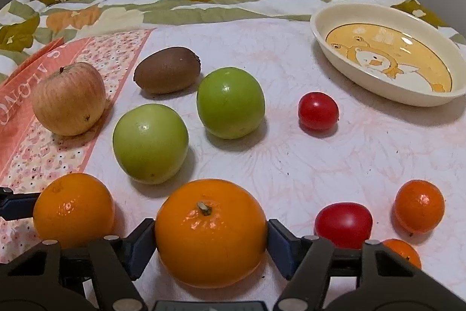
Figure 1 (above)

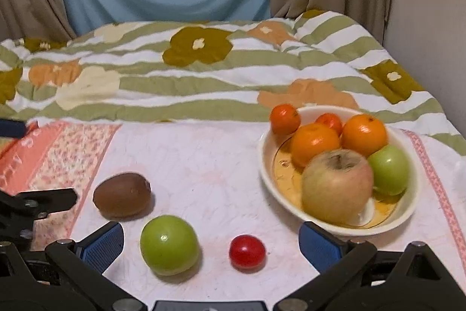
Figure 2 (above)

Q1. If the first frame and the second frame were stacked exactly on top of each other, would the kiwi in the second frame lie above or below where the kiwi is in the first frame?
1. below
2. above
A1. 1

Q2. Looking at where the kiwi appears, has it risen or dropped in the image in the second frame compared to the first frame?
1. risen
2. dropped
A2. 2

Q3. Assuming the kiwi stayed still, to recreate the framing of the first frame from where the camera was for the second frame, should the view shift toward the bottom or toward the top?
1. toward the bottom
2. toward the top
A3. 1

